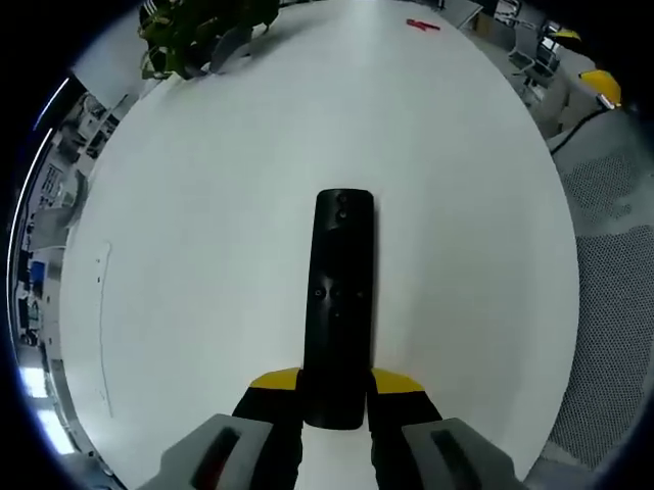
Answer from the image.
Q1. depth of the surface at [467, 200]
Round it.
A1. Estimated at 0.14 meters.

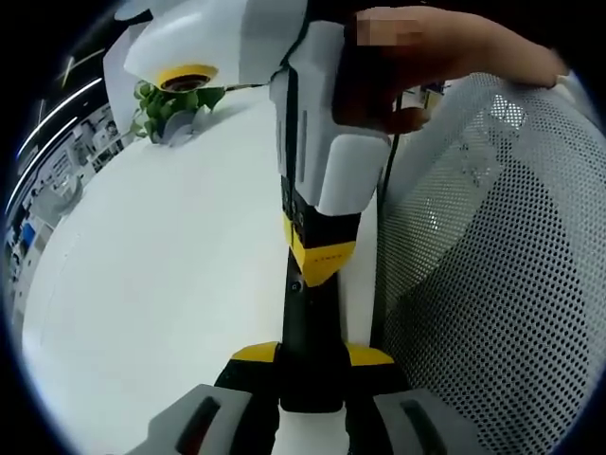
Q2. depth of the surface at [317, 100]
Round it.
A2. Estimated at 0.04 meters.

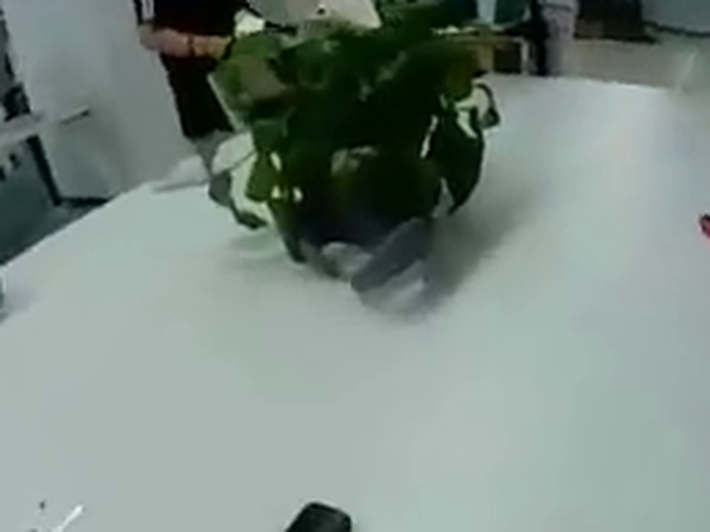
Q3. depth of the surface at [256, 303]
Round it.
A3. Estimated at 0.64 meters.

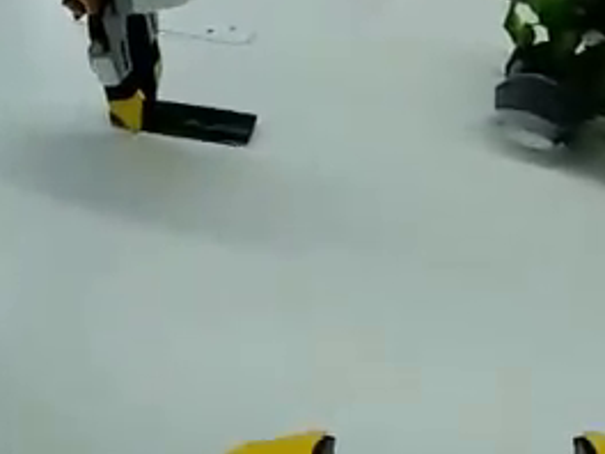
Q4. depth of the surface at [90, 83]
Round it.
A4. Estimated at 0.51 meters.

